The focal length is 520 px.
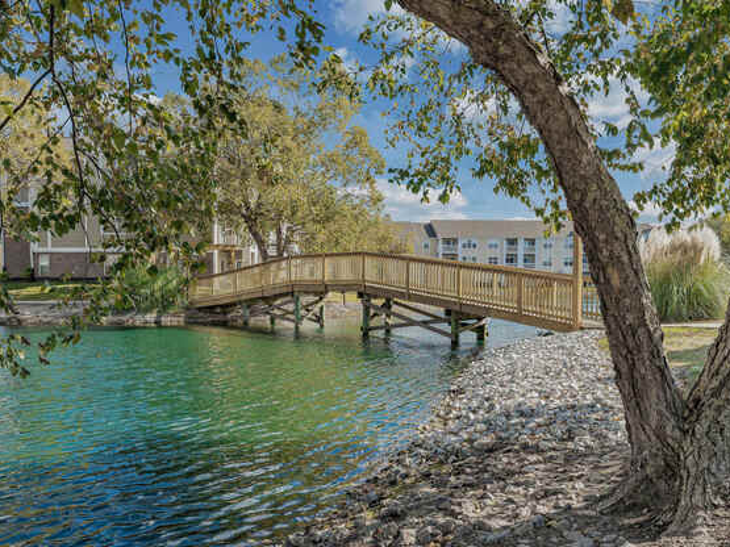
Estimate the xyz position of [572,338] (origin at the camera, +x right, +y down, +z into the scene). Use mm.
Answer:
(4380, 1373, 11043)

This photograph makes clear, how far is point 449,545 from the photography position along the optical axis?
2.90m

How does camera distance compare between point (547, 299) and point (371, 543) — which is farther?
point (547, 299)

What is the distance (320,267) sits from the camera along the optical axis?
60.5 ft

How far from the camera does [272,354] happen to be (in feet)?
44.8

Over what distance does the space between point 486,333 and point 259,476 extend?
37.4 ft

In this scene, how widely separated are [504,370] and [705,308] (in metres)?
6.39

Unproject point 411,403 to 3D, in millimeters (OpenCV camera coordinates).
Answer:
(731, 2063, 8284)

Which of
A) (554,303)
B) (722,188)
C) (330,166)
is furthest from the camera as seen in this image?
(330,166)

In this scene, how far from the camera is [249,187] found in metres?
22.3

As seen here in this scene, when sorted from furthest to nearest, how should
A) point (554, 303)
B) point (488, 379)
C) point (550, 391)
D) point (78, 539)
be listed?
point (554, 303) → point (488, 379) → point (550, 391) → point (78, 539)

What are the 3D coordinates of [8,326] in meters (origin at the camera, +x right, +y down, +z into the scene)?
(-13.39, 2.00, 19.20)

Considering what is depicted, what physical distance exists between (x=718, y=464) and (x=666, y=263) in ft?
37.0

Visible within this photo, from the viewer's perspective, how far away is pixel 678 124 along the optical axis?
457 cm

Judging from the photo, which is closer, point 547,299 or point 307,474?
point 307,474

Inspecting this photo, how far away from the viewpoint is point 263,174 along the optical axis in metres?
4.09

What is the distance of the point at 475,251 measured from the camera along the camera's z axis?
236ft

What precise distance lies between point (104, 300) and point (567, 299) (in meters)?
10.9

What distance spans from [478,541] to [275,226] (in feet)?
73.6

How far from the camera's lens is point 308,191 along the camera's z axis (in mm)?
23060

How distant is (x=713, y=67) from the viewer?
12.6 feet

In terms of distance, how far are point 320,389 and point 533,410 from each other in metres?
4.27

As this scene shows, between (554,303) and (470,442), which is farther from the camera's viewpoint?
(554,303)
